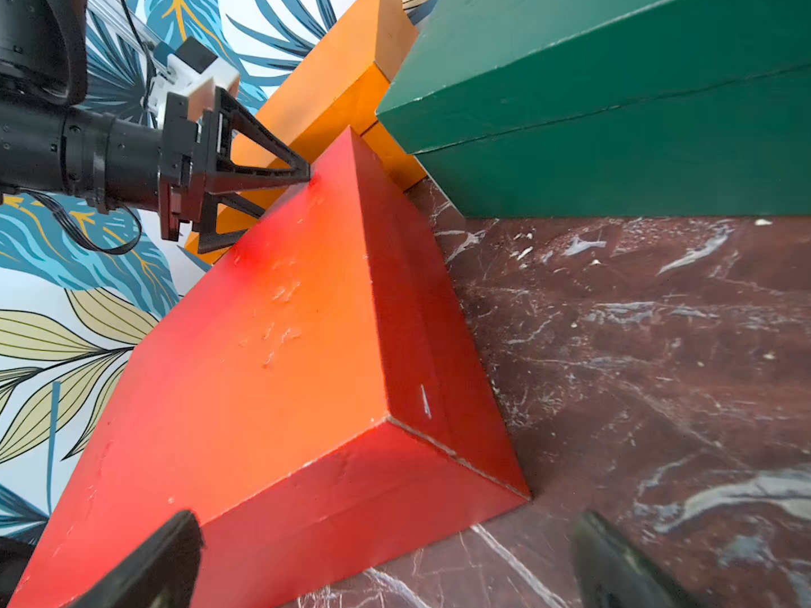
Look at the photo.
Q: If you stood in front of the camera looking at it, would the green box seen at <578, 97> be on your right?
A: no
Q: Which direction, right or left, would you tug the green box seen at <578, 97> to get it nearer the middle of the image?
A: left
